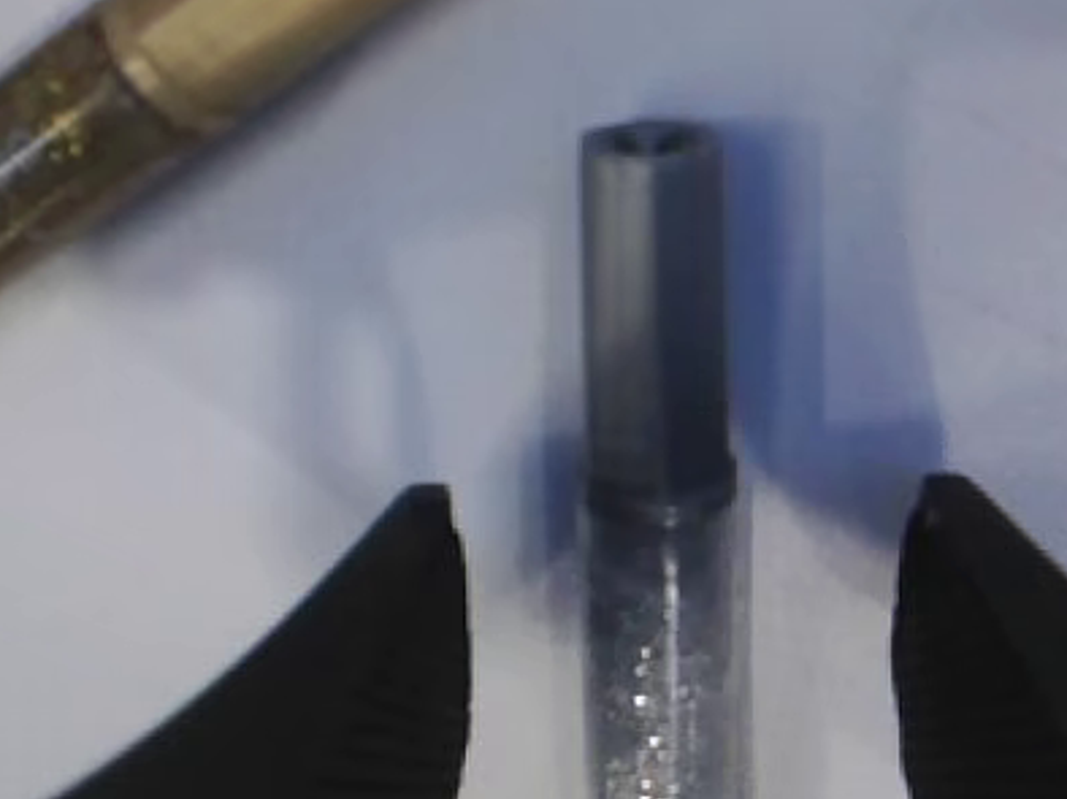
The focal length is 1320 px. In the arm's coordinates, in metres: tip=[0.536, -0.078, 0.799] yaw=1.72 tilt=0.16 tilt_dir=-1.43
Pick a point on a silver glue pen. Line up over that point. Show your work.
Silver glue pen: at (656, 456)
Where the gripper would land: (672, 516)
Error right in the image: about 0.000 m
Error up in the image: about 0.011 m
Image right, in the arm's axes = (cos(yaw), sin(yaw)) = (cos(1.72), sin(1.72)) = (-0.149, 0.989)
Image up, in the arm's axes = (-sin(yaw), cos(yaw)) = (-0.989, -0.149)
Move = error right * image right + error up * image up = 0.000 * (-0.149, 0.989) + 0.011 * (-0.989, -0.149) = (-0.011, -0.002) m
Target = tip + move = (0.536, -0.078) + (-0.011, -0.002) = (0.525, -0.080) m
Length of the move = sqrt((-0.011)^2 + (-0.002)^2) = 0.011 m
Lined up already (within 0.02 m)? 0.011 < 0.02, so yes
